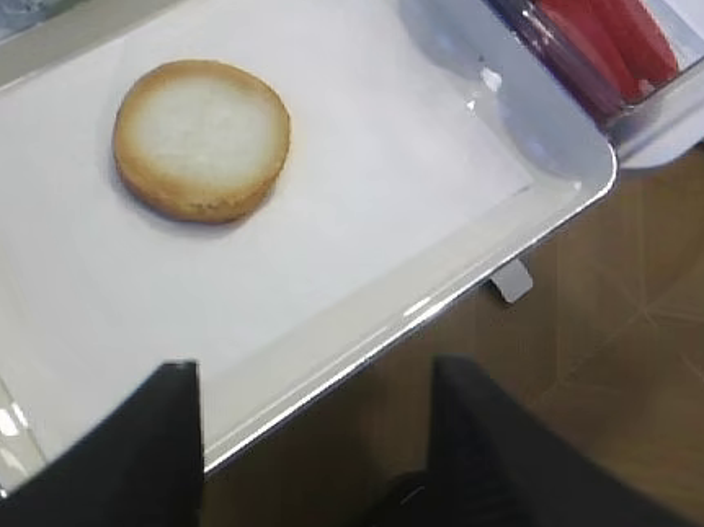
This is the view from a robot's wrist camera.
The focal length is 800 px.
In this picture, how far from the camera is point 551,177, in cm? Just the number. 48.0
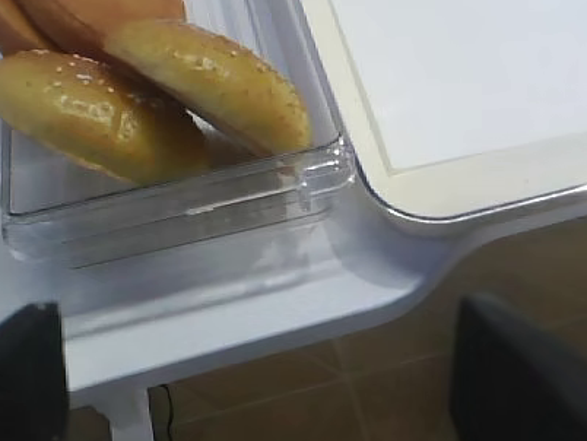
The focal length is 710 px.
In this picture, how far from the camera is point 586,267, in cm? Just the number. 127.0
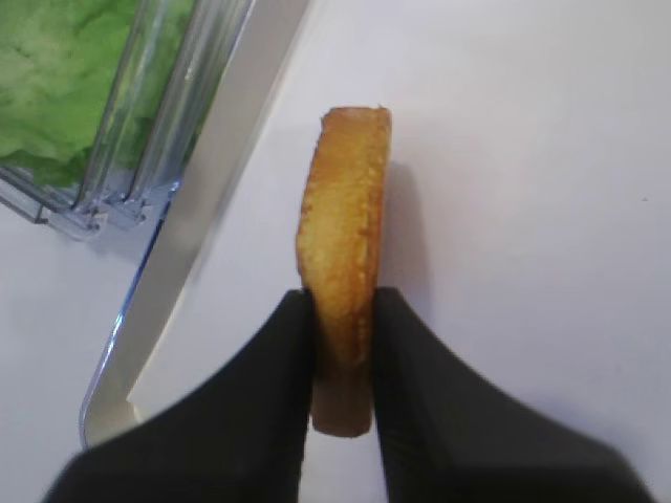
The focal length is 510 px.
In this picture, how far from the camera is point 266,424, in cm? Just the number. 6.4
